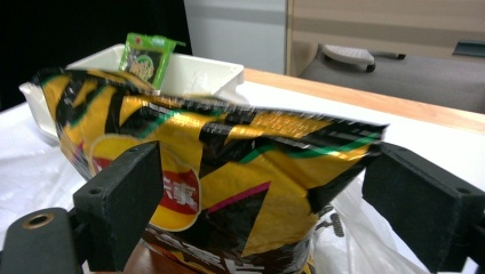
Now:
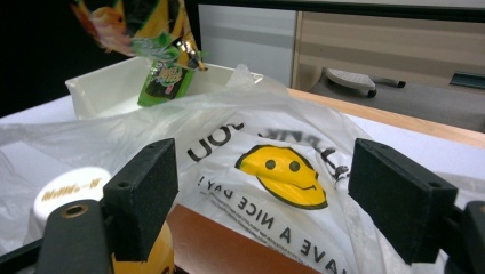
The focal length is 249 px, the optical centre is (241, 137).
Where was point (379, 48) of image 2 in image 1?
[376, 19]
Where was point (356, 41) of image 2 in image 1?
[352, 13]
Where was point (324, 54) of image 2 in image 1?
[318, 29]
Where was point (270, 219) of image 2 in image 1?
hidden
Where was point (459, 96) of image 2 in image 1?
[462, 65]
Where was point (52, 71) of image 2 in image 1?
[30, 67]
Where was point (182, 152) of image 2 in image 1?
hidden
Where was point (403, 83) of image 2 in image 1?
[403, 56]
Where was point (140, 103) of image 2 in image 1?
hidden
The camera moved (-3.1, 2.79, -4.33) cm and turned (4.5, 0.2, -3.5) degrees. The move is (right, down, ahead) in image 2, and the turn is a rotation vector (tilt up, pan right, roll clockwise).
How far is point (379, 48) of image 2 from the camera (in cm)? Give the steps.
Match in image 1: (376, 19)
Lens distortion: small
Without the rotation = (376, 19) rotated by (-4.5, -0.2, 3.5) degrees = (377, 50)
Shift in x = 377 - 379 = -2 px, too small to triangulate
Depth ~ 129.0 cm
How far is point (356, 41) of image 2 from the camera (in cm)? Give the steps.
Match in image 1: (352, 13)
Lens distortion: small
Without the rotation = (352, 13) rotated by (-4.5, -0.2, 3.5) degrees = (354, 43)
Shift in x = 354 - 356 = -2 px, too small to triangulate
Depth ~ 133.7 cm
